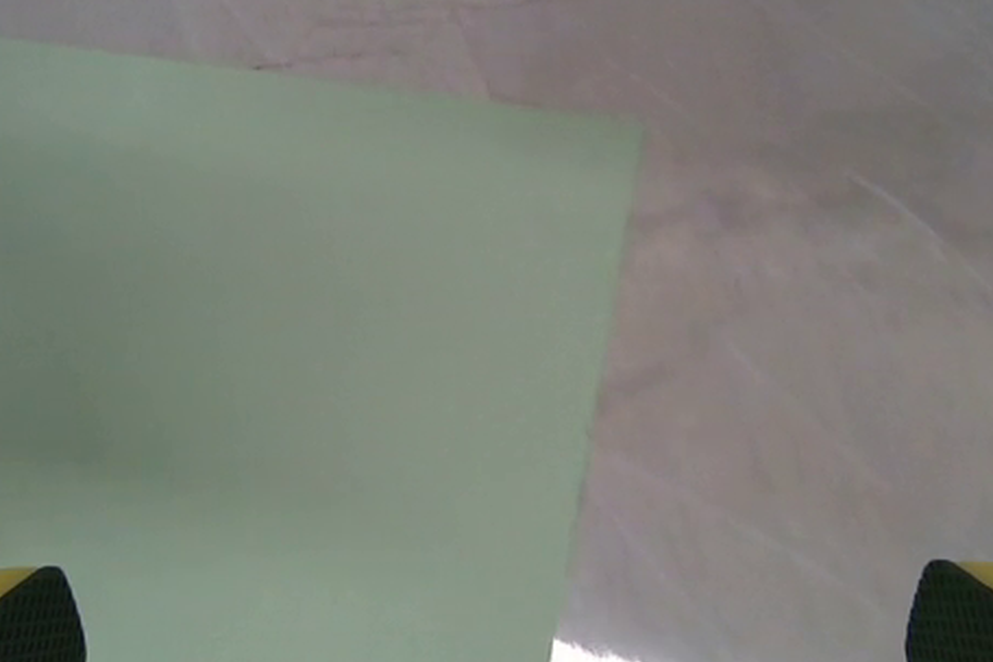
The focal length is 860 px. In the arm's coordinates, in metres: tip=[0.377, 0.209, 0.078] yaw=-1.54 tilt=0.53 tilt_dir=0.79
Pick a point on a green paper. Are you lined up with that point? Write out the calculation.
Green paper: at (260, 336)
Where the gripper would land: (628, 451)
Offset right in the picture ≈ -0.080 m
Offset up in the picture ≈ 0.017 m
Picture right, in the arm's axes = (cos(yaw), sin(yaw)) = (cos(-1.54), sin(-1.54)) = (0.031, -1.000)
Picture up, in the arm's axes = (-sin(yaw), cos(yaw)) = (1.000, 0.031)
Move = offset right × picture right + offset up × picture up = -0.080 × (0.031, -1.000) + 0.017 × (1.000, 0.031) = (0.015, 0.081) m
New position = tip + move = (0.377, 0.209) + (0.015, 0.081) = (0.392, 0.290) m
Distance to move = √(0.015² + 0.081²) = 0.082 m
Lined up (within 0.02 m)? 0.082 ≥ 0.02, so no
